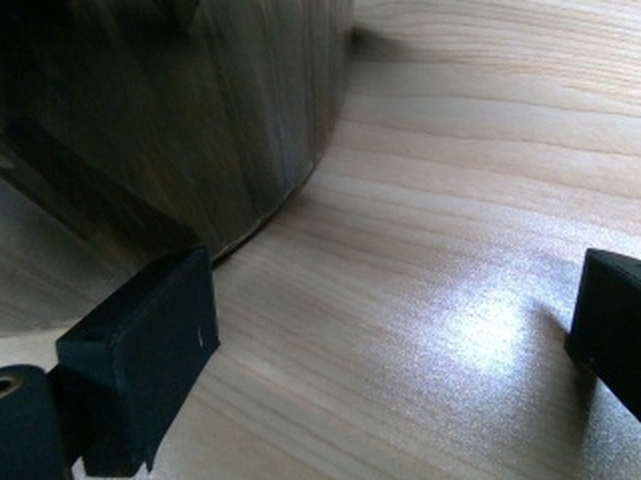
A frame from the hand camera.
Tell me the distance from the viewpoint to the surface at <411, 339>. Measure in cm.
10.0
How far off is the surface at <629, 425> from whoever took this picture? Measure in cm.
8.8
State how much farther from the camera the surface at <279, 183> is than the surface at <625, 385>. Measure in cm.
4.0
